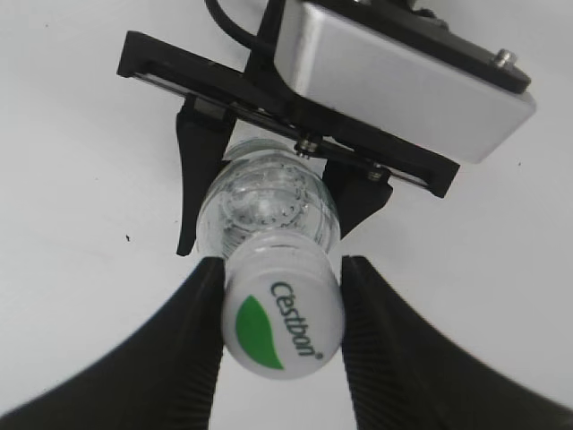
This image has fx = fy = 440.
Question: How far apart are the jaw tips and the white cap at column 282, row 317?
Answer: 15 mm.

